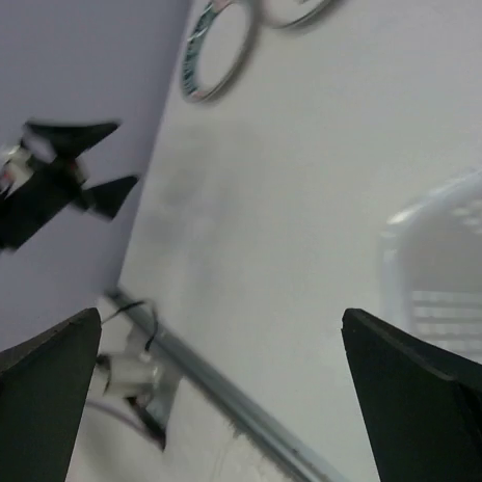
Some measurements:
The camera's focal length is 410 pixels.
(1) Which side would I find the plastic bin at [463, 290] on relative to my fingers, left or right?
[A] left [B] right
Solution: [B] right
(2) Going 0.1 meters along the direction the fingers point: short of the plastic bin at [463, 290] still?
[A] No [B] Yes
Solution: [A] No
